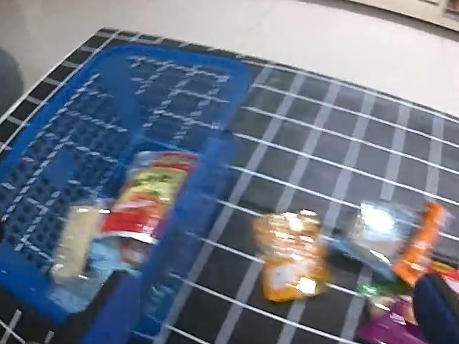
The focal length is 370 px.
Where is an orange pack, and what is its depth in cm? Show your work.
Location: (291, 252)
Opposite edges: (262, 260), (326, 249)
Span in pixels = sqrt((326 - 262)^2 + (260 - 249)^2) = 65 px
Actual span ≈ 6.3 cm
Distance = focal length * actual span / span in pixels = 370 * 6.3 / 65 = 35.9 cm
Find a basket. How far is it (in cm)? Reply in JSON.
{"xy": [46, 174], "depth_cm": 30.0}
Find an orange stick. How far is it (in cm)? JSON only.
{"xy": [420, 240], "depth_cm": 33.0}
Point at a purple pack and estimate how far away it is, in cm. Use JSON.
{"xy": [396, 342], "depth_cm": 27.5}
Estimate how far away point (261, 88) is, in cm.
49.6
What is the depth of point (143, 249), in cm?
30.6
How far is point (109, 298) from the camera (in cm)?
9.5
